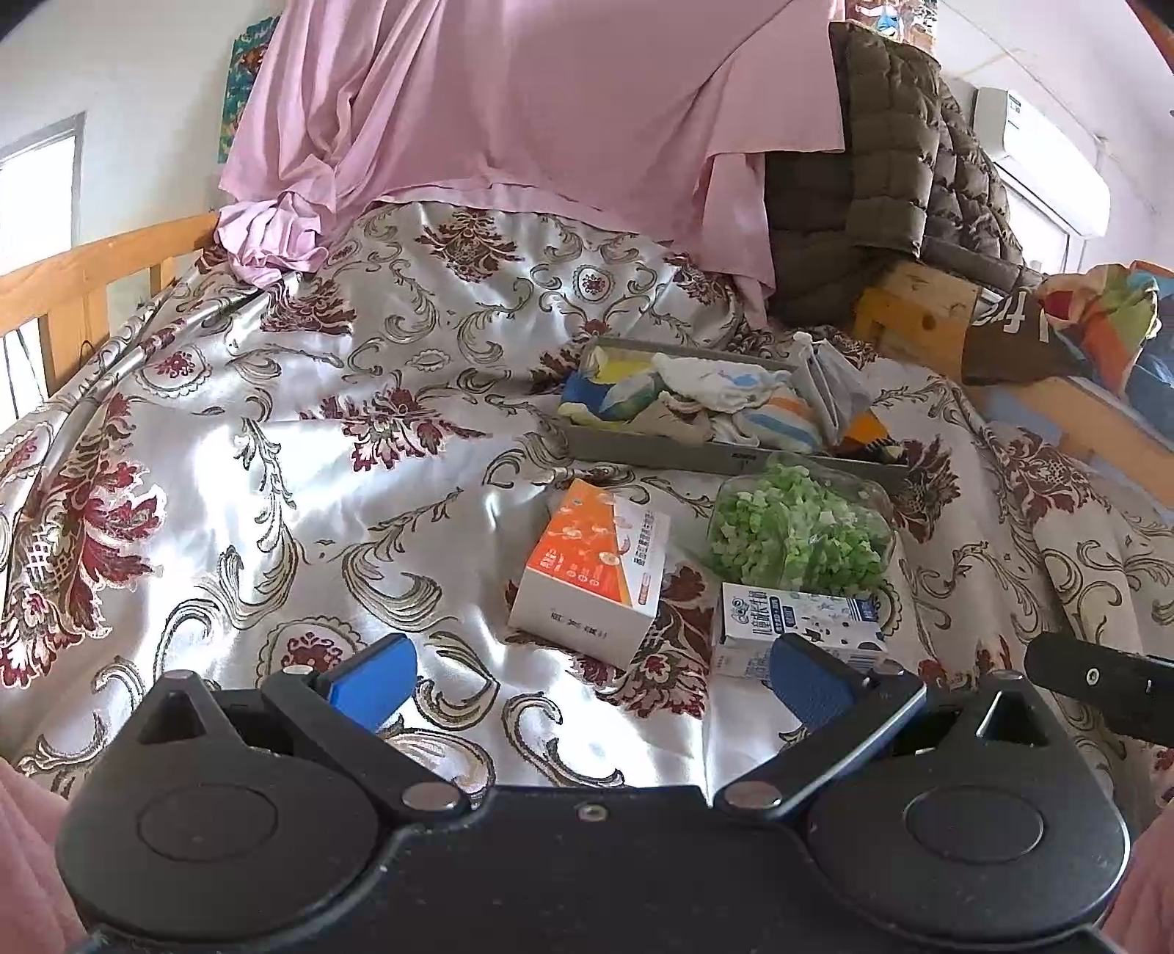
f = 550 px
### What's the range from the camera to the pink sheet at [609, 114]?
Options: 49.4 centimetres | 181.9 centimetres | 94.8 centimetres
94.8 centimetres

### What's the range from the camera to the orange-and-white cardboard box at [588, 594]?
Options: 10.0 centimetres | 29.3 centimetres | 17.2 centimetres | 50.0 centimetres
29.3 centimetres

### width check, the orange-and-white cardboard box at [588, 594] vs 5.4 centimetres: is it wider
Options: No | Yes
Yes

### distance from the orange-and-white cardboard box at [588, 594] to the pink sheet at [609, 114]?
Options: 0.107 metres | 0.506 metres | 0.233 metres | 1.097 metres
1.097 metres

